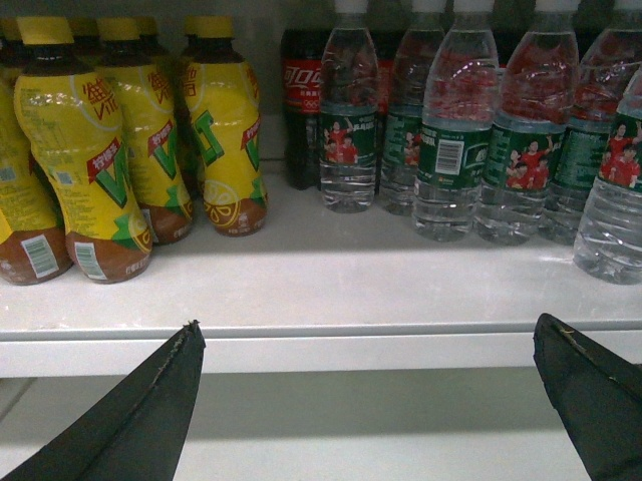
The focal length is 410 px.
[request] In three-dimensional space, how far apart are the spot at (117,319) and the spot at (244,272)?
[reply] Roughly 109 millimetres.
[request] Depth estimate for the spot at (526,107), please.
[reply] Its depth is about 345 millimetres.
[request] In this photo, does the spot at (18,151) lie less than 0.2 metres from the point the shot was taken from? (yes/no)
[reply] no
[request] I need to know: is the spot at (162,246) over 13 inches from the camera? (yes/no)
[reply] yes
